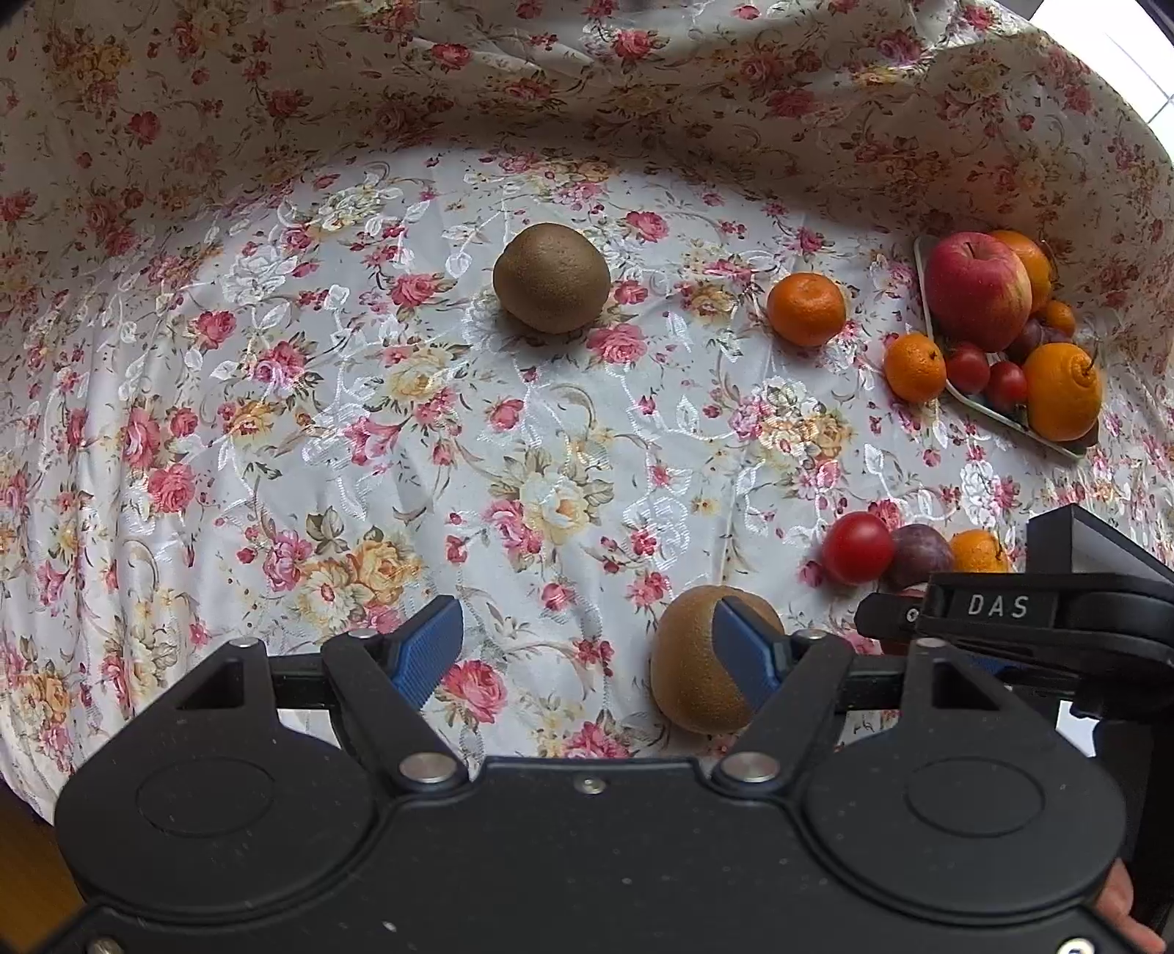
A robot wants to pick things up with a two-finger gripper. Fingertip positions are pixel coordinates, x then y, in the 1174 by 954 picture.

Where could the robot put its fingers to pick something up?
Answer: [[753, 284], [842, 360]]

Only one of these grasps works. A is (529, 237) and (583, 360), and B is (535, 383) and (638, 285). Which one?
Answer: A

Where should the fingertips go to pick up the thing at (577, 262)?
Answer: [[473, 287], [627, 307]]

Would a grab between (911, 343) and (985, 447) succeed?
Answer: No

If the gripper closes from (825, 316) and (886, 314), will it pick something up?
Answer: No

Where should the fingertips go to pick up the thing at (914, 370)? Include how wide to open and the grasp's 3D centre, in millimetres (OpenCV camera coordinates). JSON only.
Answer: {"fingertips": [[875, 334], [937, 418]], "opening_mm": 62, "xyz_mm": [185, -60, 280]}

